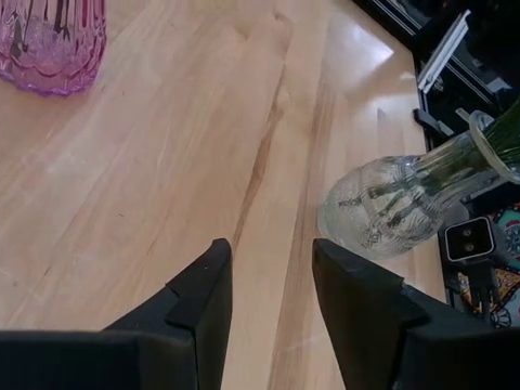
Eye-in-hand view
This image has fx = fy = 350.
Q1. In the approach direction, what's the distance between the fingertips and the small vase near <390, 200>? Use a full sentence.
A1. For the fingertips to be even with the small vase near <390, 200>, the arm must advance 5.0 inches.

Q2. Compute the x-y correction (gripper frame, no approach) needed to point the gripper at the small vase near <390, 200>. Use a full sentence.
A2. The alignment correction needed for the small vase near <390, 200> in the tool frame is 3.7 inches right and 1.0 inches down.

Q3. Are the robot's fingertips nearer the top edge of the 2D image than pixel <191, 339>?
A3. Yes.

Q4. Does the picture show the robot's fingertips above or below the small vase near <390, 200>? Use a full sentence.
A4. The robot's fingertips appear below the small vase near <390, 200> in the picture.

